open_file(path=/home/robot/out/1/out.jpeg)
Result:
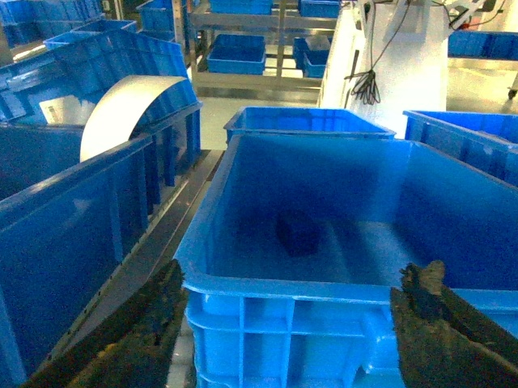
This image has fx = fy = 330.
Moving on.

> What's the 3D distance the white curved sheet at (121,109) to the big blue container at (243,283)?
Approximately 16.7 inches.
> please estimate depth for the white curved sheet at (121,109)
Approximately 19.5 inches.
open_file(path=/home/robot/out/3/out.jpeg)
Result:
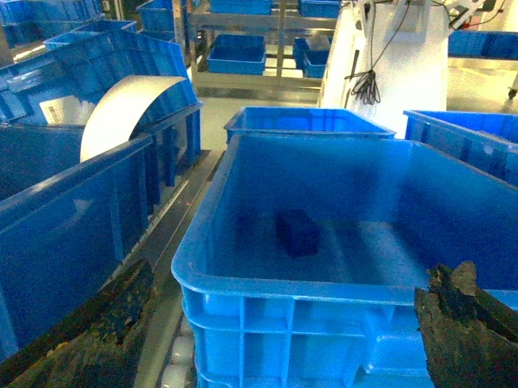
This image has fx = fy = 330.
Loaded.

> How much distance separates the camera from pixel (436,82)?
Approximately 49.5 inches.
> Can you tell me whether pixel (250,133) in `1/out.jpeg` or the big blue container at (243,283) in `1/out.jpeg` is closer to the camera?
The big blue container at (243,283) in `1/out.jpeg`.
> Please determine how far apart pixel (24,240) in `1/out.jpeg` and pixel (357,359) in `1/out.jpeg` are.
Approximately 10.5 inches.
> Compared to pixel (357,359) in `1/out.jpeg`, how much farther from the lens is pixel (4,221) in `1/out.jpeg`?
Approximately 1.8 inches.
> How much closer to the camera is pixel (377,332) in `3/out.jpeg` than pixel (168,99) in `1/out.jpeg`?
20.9 inches.
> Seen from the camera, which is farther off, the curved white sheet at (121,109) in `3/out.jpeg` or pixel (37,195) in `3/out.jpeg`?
The curved white sheet at (121,109) in `3/out.jpeg`.
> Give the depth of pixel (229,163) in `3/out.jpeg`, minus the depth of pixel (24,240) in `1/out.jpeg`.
4.9 inches.
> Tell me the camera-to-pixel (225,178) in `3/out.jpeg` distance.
Approximately 13.3 inches.
